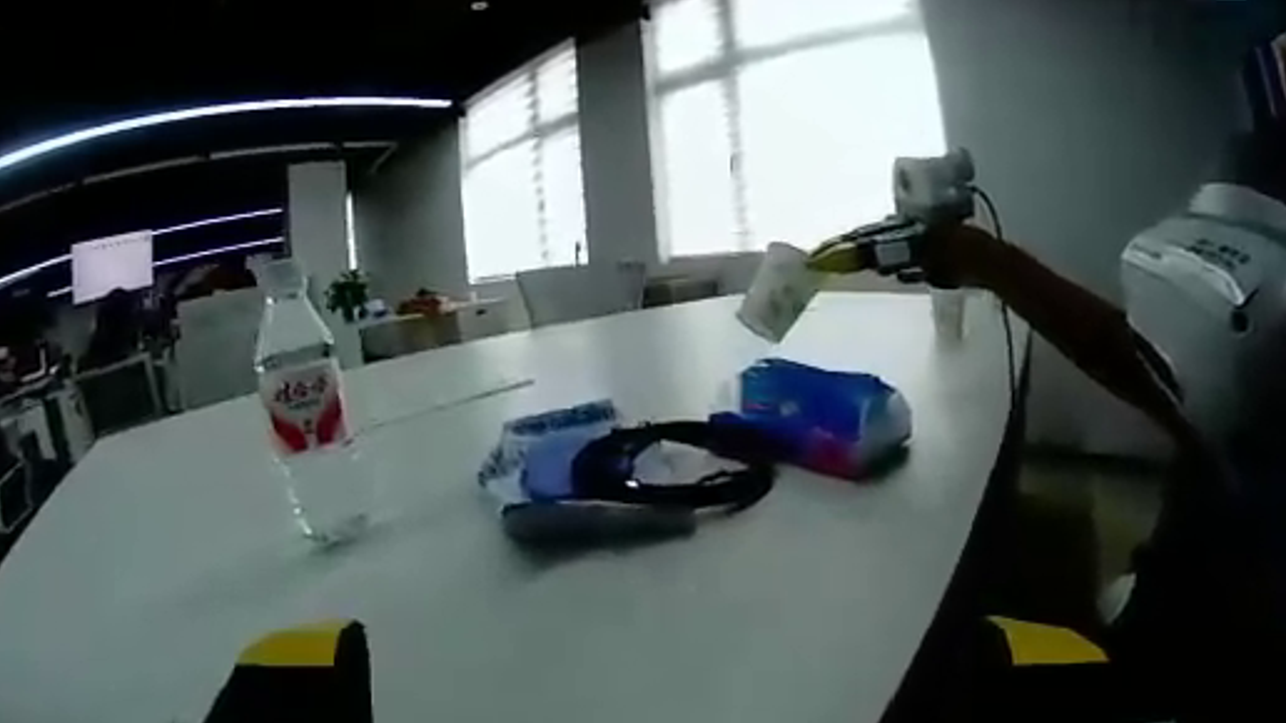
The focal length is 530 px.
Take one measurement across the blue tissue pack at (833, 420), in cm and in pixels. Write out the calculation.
True span ≈ 13.6 cm
Edge pixels: (736, 396), (908, 439)
Span in pixels = √((908 - 736)² + (439 - 396)²) = 177 px
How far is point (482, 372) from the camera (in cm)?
78.9
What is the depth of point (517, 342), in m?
1.101
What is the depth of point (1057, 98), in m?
1.625
